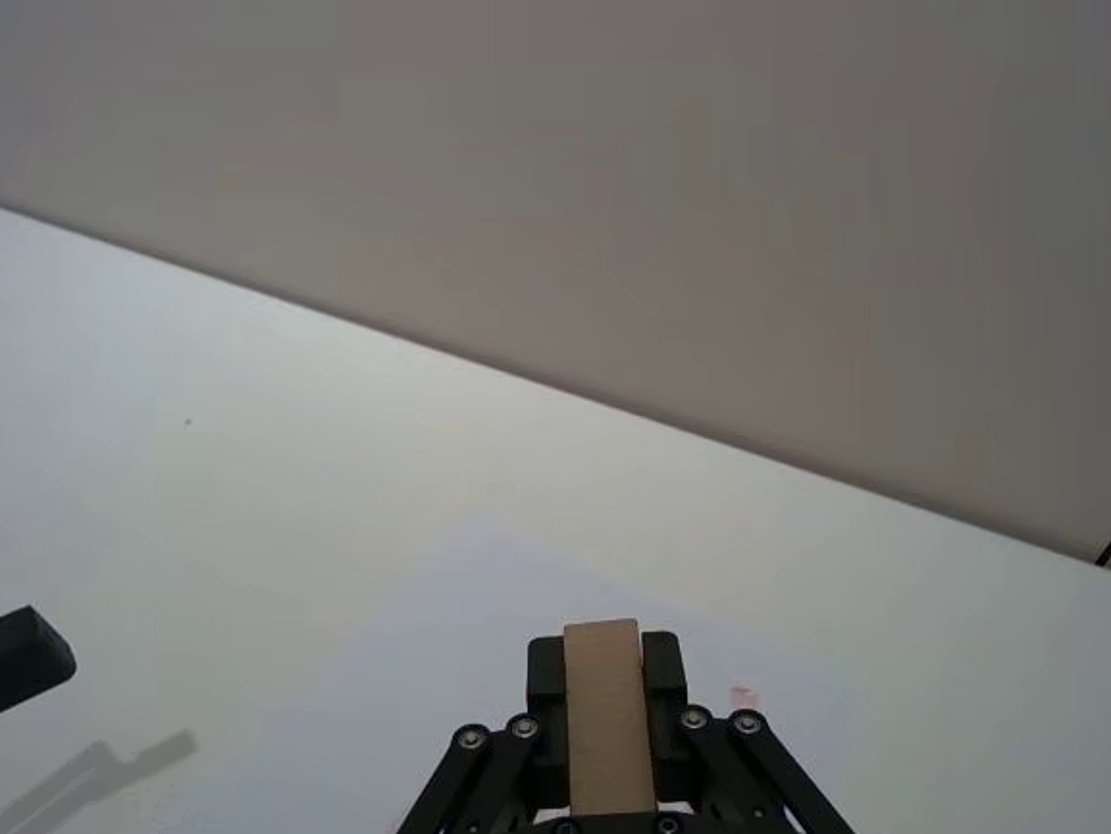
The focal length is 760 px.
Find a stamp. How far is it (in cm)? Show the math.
Location: (605, 719)
Edges: (568, 719), (645, 715)
Size in pixels = √((645 - 568)² + (719 - 715)²) = 77 px
Physical size ≈ 1.5 cm
Distance = focal length · physical size / size in pixels = 760 · 1.5 / 77 = 14.8 cm
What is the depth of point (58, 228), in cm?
59.0
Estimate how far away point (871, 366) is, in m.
0.39
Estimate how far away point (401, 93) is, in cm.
41.9
